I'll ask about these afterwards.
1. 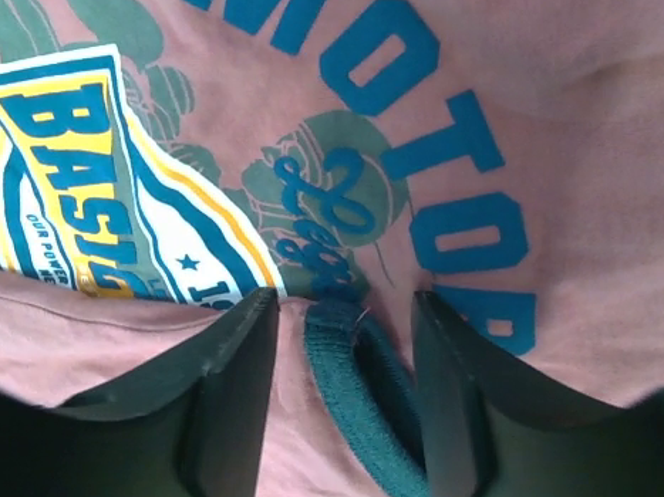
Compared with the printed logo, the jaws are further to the right in the image.
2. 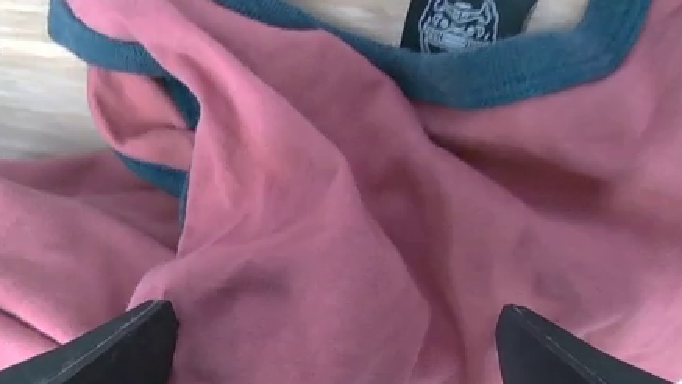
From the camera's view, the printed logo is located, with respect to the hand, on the right.
